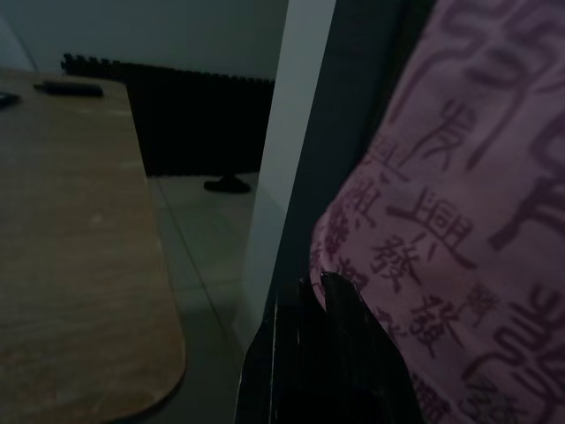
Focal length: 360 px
the surface at 306,120/the surface at 342,379 closer to camera: the surface at 342,379
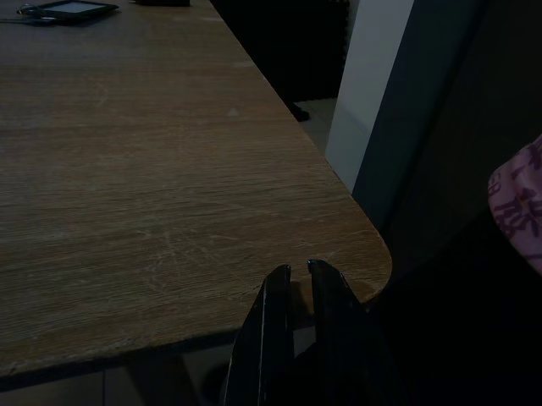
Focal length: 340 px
the surface at 278,279/the surface at 208,100 closer to camera: the surface at 278,279
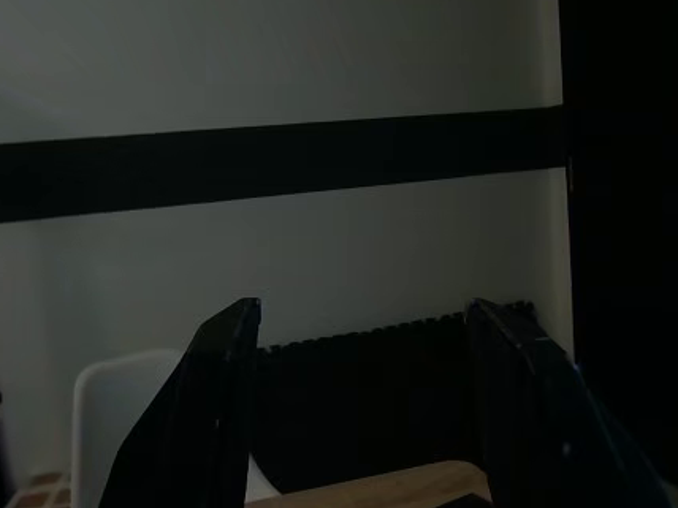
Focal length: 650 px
the surface at 607,445/the surface at 325,500 closer to camera: the surface at 607,445
